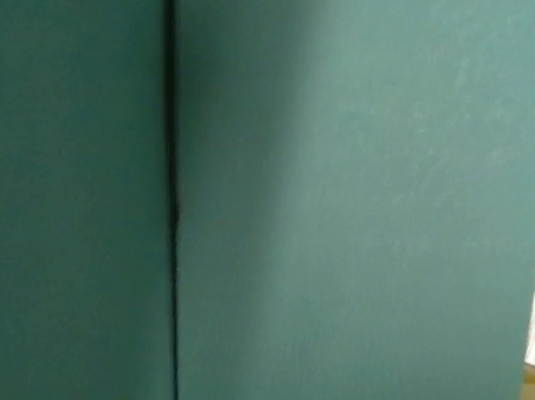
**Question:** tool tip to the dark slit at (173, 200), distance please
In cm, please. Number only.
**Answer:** 5.4

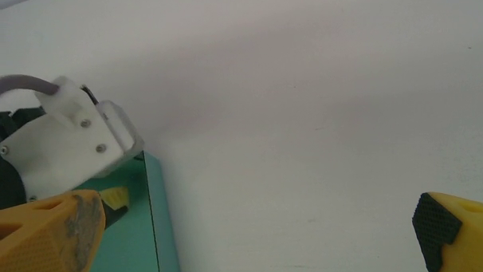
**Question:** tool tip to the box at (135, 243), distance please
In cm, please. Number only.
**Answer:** 25.6

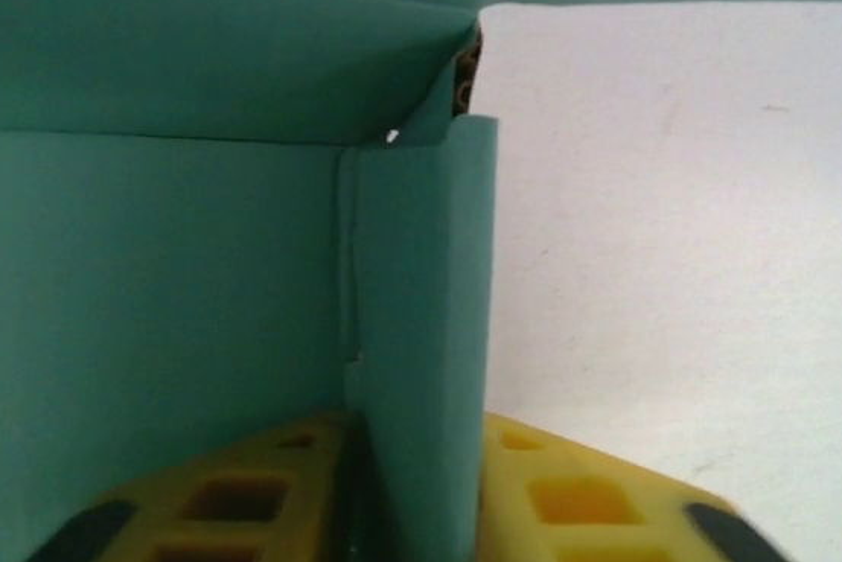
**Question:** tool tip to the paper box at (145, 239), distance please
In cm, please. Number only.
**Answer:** 5.1

